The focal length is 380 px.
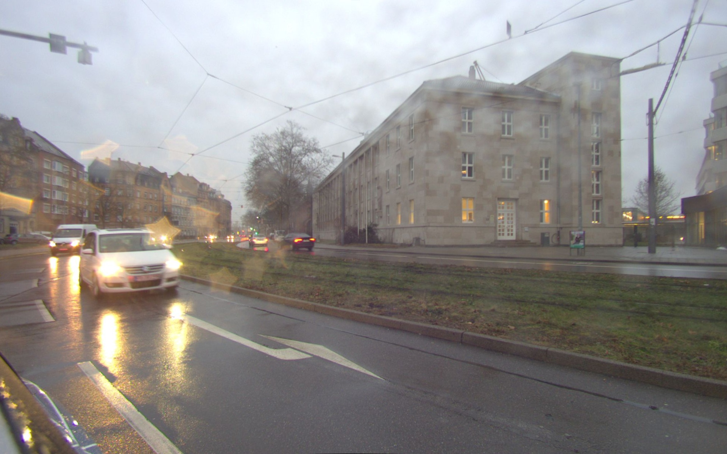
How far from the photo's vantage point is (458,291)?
347 inches

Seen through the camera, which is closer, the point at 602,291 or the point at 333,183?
the point at 602,291

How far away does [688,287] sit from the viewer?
9422mm

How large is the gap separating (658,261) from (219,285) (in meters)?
17.0

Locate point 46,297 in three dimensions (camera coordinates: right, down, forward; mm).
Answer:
(-7426, 1660, 8993)

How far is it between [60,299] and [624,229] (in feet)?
121

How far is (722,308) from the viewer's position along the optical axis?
647 centimetres

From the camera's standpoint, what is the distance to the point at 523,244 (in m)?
29.6

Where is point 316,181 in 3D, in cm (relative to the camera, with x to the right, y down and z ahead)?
(-572, -591, 5243)

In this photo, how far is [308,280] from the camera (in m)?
10.9

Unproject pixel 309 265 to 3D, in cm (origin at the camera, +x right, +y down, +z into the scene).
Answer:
(-214, 170, 1660)

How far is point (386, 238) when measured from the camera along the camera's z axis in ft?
125

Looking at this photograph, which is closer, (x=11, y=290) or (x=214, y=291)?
(x=214, y=291)

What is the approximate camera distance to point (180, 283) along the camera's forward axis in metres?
10.8

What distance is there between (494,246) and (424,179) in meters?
7.41

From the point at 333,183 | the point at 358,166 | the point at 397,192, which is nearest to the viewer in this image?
the point at 397,192

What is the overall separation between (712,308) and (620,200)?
29.9m

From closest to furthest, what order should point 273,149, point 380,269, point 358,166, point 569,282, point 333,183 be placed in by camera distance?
point 569,282
point 380,269
point 358,166
point 273,149
point 333,183

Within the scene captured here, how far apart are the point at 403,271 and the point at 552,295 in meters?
5.60

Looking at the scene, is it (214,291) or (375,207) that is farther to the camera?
(375,207)

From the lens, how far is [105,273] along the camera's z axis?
344 inches

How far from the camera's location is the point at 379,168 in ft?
135

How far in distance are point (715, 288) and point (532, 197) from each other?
23.1 meters
